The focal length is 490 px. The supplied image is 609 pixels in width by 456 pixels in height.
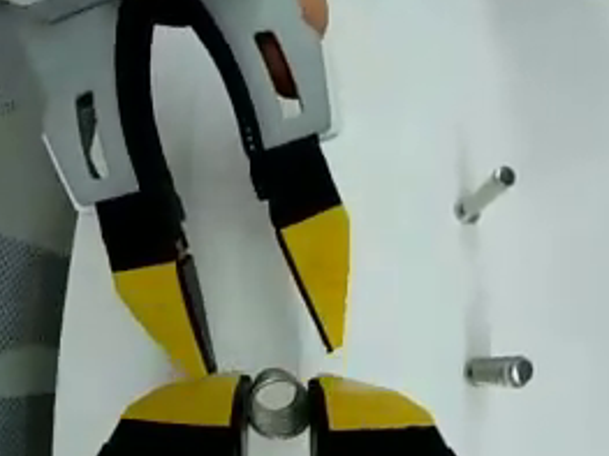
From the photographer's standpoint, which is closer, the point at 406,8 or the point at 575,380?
the point at 575,380

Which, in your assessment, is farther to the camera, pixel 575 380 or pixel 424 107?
pixel 424 107

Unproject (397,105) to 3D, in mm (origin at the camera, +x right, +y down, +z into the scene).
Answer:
(61, -78, 307)

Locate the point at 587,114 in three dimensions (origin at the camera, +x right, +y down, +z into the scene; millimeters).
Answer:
(212, -77, 315)

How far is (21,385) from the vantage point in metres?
0.27

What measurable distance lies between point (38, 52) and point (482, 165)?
26.1 cm

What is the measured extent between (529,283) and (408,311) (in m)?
0.08

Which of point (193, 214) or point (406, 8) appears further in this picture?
point (406, 8)

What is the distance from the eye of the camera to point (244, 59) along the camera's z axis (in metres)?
0.14

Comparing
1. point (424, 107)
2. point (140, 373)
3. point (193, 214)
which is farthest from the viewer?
point (424, 107)

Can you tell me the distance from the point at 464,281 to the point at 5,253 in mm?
270

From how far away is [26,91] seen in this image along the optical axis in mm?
251

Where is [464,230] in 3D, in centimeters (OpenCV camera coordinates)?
(9.6, 0.3, 28.6)

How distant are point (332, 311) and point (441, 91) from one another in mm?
214

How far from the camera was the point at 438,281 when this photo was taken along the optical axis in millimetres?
276

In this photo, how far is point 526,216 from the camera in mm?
290

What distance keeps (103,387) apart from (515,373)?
0.21 meters

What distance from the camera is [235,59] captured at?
0.446ft

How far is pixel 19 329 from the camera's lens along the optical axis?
0.27 metres

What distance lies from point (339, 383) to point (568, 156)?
271 mm

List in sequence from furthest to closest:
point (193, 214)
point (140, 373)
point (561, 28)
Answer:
point (561, 28)
point (193, 214)
point (140, 373)

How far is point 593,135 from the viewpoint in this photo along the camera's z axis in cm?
31.0

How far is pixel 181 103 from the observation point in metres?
0.30
